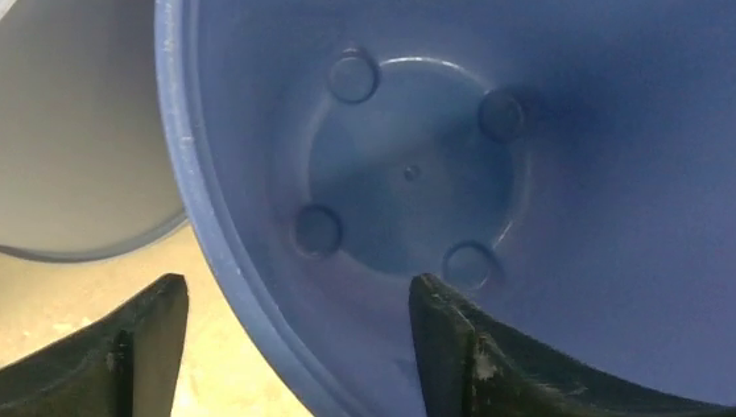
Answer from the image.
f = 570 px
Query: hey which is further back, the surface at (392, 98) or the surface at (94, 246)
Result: The surface at (94, 246) sits farther back.
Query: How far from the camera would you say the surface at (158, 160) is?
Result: It's roughly 26.0 cm from the lens.
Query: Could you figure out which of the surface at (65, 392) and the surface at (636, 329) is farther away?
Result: The surface at (636, 329) is farther.
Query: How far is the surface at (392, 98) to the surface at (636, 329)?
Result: That's roughly 13.0 cm.
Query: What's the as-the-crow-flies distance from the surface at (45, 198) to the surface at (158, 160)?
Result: About 6.2 cm.
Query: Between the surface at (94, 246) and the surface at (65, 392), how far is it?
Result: roughly 30.0 cm
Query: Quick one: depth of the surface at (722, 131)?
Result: I'd say 21.9 cm.
